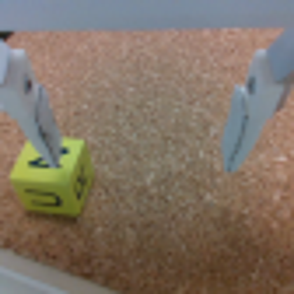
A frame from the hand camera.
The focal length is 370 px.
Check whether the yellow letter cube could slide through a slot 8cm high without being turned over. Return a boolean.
true
